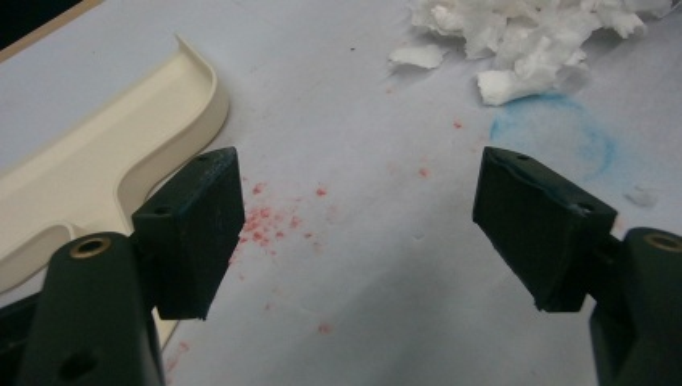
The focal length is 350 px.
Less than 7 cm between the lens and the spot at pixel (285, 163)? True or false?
false
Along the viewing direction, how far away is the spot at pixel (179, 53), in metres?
approximately 0.234 m
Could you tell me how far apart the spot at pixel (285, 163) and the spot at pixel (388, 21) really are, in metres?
approximately 0.110 m
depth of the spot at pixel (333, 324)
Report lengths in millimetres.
approximately 124 mm
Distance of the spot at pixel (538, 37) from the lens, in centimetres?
approximately 16.7 cm
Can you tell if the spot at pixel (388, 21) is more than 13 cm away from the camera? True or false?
true
